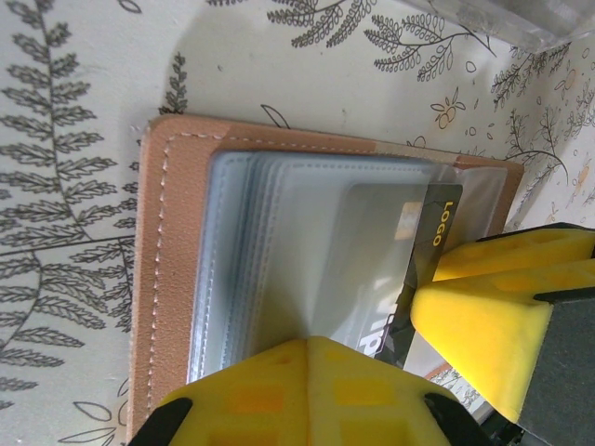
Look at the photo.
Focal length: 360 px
> Determine whether the card holder located at (173, 279) is positioned farther from the camera than the spot at pixel (449, 39).
[a] No [b] Yes
[a] No
> What's the camera's distance to the spot at pixel (195, 177)?
[a] 1.7 cm [b] 6.6 cm [c] 3.4 cm
[b] 6.6 cm
> How far does the spot at pixel (281, 151) lie from the point of view of this shot?
[a] 7.5 cm [b] 2.4 cm [c] 4.3 cm [d] 13.1 cm
[a] 7.5 cm
> depth from camera for the spot at pixel (294, 279)
[a] 11.7 cm [b] 16.8 cm [c] 8.2 cm [d] 5.7 cm
[c] 8.2 cm
> how far away is the spot at pixel (337, 374) from the camera in this shot
[a] 7.1 cm [b] 2.5 cm [c] 4.2 cm [d] 12.0 cm
[a] 7.1 cm
